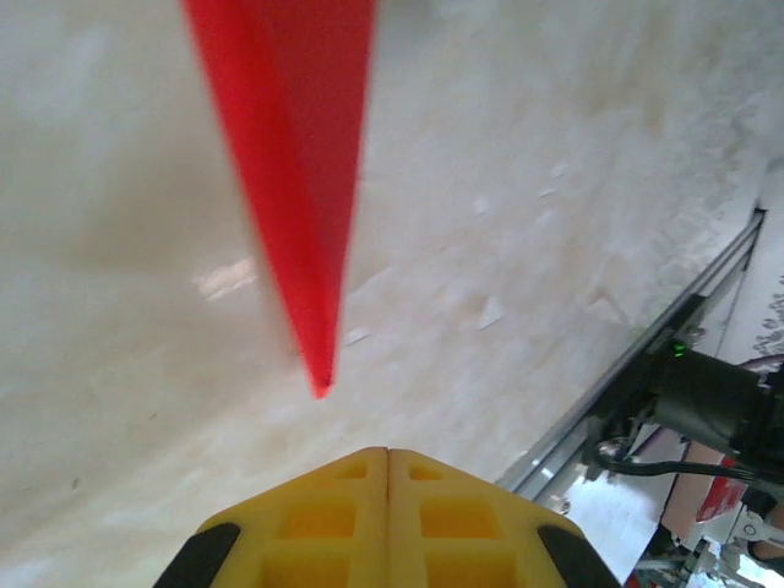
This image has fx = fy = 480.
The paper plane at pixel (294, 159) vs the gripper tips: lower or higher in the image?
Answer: Higher
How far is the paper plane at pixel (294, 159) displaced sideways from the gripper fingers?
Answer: 19 millimeters to the left
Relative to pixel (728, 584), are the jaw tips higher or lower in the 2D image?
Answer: Higher
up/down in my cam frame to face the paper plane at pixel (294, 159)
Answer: Up
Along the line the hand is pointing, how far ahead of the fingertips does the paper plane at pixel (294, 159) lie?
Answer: Approx. 27 millimeters
